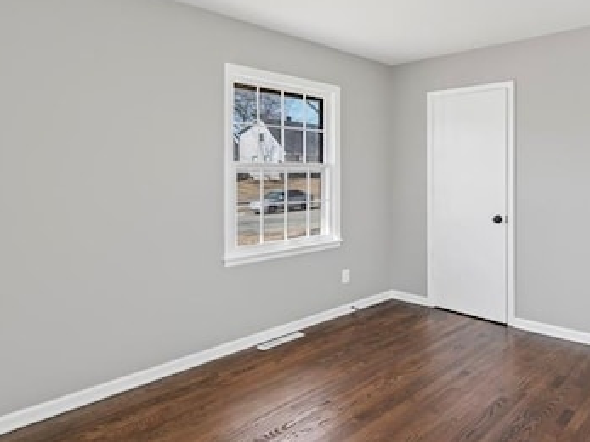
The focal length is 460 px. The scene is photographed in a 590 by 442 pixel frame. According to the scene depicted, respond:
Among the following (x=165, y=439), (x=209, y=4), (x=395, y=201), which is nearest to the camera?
(x=165, y=439)

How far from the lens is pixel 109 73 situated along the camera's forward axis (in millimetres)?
3036

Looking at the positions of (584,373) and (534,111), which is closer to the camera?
(584,373)

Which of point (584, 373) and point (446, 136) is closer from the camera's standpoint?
point (584, 373)

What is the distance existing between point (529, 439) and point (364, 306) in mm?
2435

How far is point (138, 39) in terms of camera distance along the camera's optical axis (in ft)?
10.3

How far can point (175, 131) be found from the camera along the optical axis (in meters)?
3.34

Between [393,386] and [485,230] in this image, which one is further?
[485,230]

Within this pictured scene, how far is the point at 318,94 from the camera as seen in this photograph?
416 centimetres

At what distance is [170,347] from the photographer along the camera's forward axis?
3.45 meters

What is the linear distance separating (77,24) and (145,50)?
1.29ft

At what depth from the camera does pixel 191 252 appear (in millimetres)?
3491

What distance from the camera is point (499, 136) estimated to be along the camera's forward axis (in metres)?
3.78

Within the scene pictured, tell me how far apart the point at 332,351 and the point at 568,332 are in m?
1.91

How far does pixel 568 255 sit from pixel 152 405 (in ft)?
10.2

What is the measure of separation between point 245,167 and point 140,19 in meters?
1.25

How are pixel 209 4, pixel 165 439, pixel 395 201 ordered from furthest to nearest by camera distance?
pixel 395 201, pixel 209 4, pixel 165 439

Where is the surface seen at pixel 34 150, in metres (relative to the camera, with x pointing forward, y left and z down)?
(2.84, 1.37, -0.41)

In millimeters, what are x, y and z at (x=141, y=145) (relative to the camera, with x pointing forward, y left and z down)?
(3212, 949, -512)

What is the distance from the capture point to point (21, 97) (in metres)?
2.78

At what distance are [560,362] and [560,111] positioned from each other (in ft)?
6.39

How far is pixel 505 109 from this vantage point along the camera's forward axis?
3.70 metres

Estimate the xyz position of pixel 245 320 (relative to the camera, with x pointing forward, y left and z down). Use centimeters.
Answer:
(382, 33, 75)
